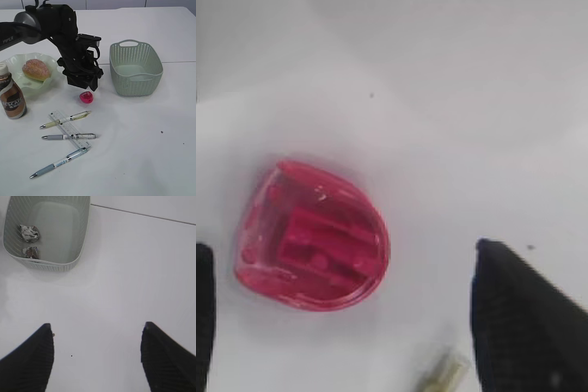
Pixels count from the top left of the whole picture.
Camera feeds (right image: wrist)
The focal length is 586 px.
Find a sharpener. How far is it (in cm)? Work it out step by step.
Pixel: (311, 252)
Opposite edges: (245, 213), (386, 268)
Span in pixels = √((386 − 245)² + (268 − 213)²) = 151 px
True span ≈ 4.1 cm
Distance = focal length × true span / span in pixels = 586 × 4.1 / 151 = 15.9 cm
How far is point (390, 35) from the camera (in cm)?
17.1
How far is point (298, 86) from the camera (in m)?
0.17
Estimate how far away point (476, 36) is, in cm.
17.4
